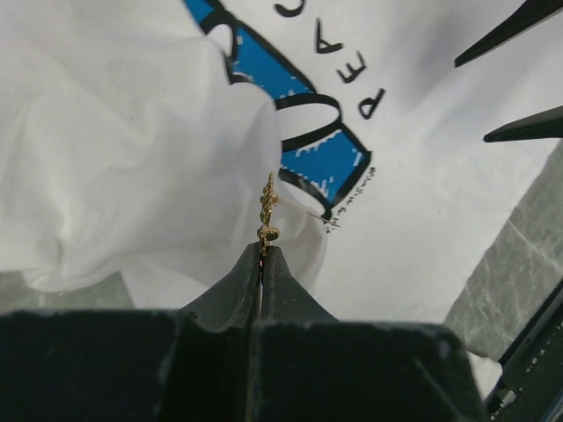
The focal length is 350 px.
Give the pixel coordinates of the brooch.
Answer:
(268,205)

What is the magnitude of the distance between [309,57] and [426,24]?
0.11 m

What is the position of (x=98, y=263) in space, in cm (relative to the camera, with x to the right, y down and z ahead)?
(-10.5, 2.9, 19.7)

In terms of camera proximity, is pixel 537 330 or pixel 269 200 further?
pixel 537 330

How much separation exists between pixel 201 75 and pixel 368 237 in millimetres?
170

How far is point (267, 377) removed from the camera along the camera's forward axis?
0.03 metres

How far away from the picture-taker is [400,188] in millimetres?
279

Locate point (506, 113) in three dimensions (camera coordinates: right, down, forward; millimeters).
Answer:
(203, -90, 307)

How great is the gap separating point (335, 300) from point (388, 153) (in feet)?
0.40

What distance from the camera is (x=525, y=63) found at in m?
0.31

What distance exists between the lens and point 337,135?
0.26 meters

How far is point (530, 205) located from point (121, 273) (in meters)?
0.36

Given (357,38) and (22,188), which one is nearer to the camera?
(22,188)

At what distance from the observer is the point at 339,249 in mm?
267

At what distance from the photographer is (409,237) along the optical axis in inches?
11.27

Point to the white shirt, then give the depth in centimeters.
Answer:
[106, 158], 18.8 centimeters

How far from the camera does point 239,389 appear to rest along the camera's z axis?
6.2 centimetres

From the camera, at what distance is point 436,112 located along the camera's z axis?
283 mm

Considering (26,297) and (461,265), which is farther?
(461,265)
